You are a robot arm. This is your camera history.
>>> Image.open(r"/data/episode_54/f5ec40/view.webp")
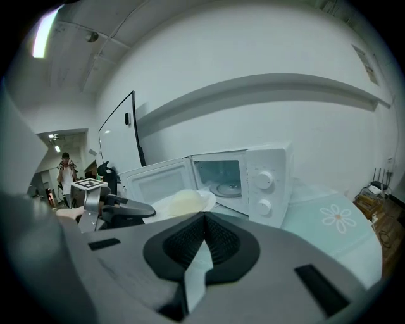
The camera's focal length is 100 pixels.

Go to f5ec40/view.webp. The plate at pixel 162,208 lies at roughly 20.5 cm from the camera.
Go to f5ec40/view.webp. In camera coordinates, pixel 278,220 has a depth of 20.0 cm.
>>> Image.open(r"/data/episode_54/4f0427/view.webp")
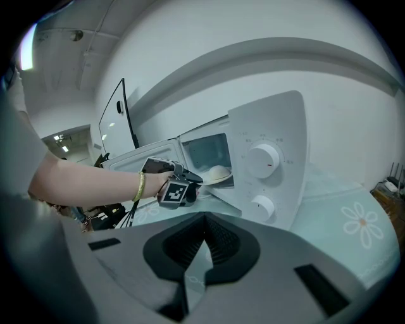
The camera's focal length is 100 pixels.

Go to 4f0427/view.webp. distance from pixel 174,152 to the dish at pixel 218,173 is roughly 21.7 cm
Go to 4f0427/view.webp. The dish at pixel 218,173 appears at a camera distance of 36.0 cm.
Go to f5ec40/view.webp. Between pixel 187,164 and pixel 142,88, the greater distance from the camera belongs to pixel 142,88.
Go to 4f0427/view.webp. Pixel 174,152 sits 42.2 cm from the camera.
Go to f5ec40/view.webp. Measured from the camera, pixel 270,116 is 60.6 cm away.
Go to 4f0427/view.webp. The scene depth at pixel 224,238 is 6.8 cm.
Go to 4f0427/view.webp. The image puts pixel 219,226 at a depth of 7.5 cm.
